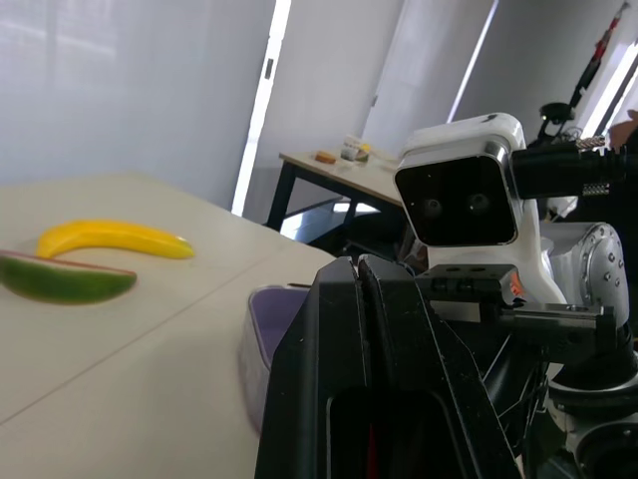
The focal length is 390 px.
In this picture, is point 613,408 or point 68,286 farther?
point 68,286

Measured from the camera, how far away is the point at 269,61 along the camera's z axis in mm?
1256

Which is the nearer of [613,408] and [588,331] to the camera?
[588,331]

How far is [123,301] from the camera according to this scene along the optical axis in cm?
42.6

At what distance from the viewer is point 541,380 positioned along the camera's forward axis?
0.465 feet

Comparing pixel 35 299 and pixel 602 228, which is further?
pixel 35 299

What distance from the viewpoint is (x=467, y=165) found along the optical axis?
138 mm

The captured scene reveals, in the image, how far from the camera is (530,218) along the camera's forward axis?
15.0 cm

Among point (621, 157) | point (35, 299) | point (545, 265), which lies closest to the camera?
point (621, 157)

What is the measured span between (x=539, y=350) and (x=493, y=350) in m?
0.01

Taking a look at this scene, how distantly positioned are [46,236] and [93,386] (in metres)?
0.23

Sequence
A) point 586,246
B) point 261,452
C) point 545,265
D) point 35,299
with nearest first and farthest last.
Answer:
point 261,452 < point 545,265 < point 586,246 < point 35,299

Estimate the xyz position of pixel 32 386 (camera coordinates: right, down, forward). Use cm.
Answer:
(-22.7, 11.9, 30.4)

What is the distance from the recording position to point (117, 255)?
1.647ft

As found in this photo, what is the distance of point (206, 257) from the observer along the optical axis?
573 millimetres

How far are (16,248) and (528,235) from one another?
52.3 cm

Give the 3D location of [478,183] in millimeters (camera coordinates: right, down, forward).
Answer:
(57, -19, 140)

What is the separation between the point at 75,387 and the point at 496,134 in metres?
0.35

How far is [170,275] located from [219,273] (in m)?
0.07

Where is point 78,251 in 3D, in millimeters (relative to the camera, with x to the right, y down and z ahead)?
(-301, 19, 481)

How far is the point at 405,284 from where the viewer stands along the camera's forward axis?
74 millimetres

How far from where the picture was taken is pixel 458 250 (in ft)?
0.54
